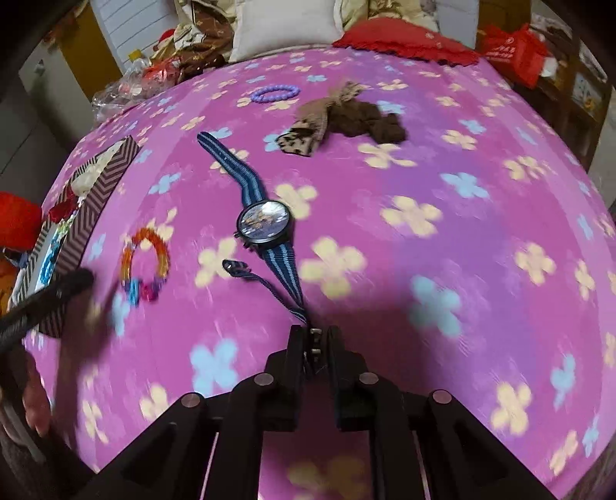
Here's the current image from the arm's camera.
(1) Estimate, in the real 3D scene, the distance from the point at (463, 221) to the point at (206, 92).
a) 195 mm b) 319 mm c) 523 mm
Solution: c)
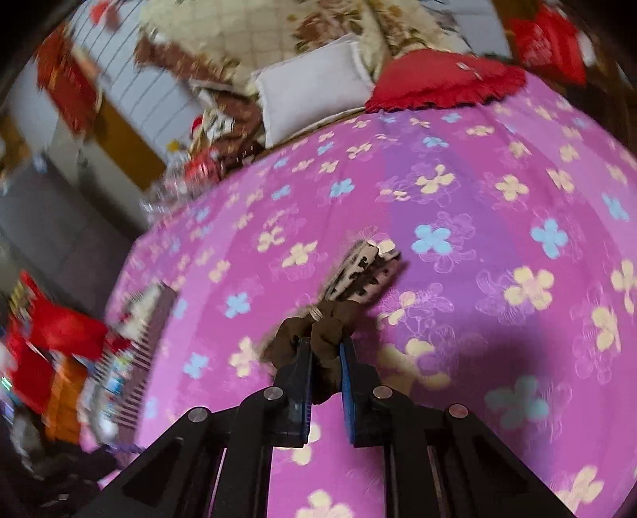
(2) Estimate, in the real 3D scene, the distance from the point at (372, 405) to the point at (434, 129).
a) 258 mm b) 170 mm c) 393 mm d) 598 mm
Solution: c)
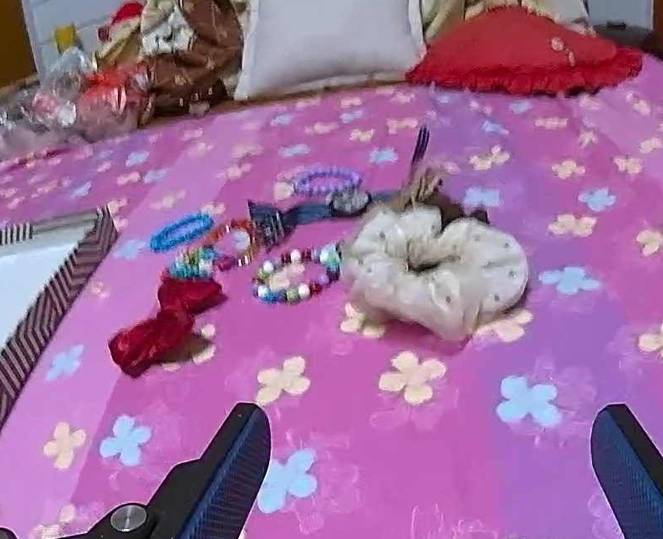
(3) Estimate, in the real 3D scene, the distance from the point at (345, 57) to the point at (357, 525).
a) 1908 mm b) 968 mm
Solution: b)
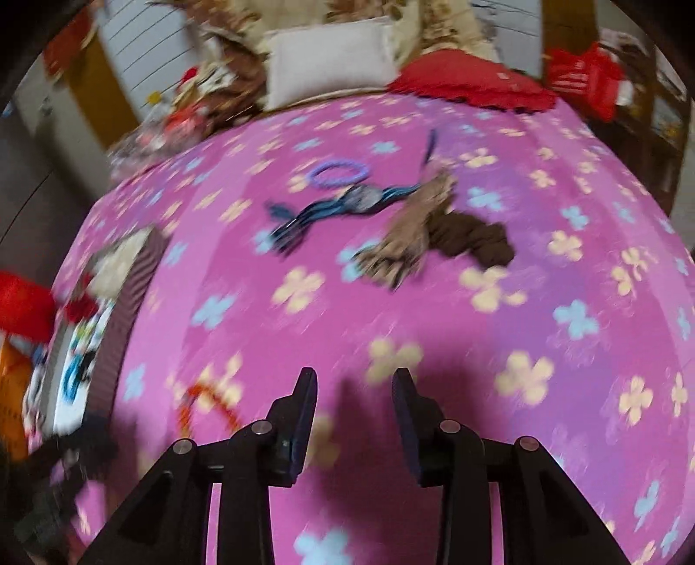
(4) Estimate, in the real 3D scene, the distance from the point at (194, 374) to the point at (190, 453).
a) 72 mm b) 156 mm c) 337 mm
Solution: b)
